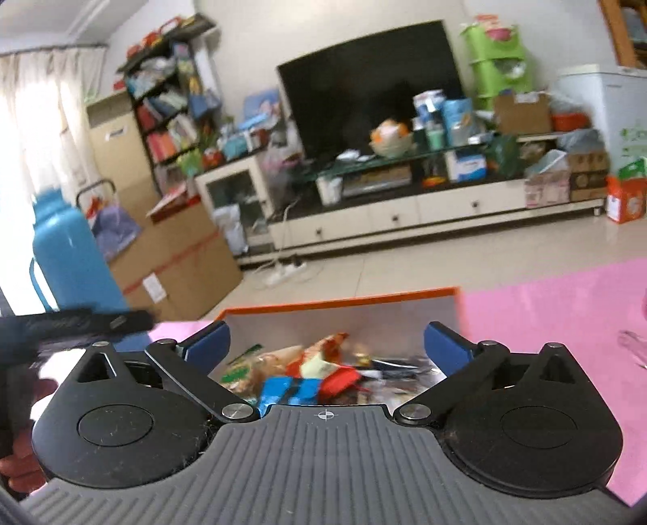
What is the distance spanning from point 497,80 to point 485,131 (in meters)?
0.321

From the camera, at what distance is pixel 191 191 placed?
1.790 meters

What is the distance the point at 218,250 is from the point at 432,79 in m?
1.523

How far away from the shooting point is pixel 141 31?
68.53 inches

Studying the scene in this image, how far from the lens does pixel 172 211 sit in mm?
1665

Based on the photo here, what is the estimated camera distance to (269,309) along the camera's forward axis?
347mm

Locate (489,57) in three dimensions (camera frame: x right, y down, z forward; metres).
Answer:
(0.884, -1.084, 1.242)

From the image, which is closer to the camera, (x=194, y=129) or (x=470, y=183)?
(x=470, y=183)

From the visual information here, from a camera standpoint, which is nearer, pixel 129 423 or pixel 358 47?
pixel 129 423

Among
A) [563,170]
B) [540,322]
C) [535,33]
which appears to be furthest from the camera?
[535,33]

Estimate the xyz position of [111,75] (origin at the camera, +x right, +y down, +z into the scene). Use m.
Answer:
(-2.112, -1.710, 1.935)

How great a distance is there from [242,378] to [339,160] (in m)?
1.502

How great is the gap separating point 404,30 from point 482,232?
1176 millimetres

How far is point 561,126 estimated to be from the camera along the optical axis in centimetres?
112.0

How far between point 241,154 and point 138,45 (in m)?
1.466

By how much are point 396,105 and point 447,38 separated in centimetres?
51.1

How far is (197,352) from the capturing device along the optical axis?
0.100 metres

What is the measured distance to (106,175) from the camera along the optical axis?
1.850 metres

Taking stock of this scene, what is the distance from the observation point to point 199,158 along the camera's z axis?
1909 millimetres

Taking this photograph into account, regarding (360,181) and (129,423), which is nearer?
(129,423)

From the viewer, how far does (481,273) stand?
3.694ft

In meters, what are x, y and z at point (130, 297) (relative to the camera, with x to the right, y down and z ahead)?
(-0.965, 0.219, 1.210)

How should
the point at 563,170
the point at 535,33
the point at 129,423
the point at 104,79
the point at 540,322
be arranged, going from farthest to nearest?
the point at 104,79 > the point at 535,33 > the point at 563,170 > the point at 540,322 > the point at 129,423
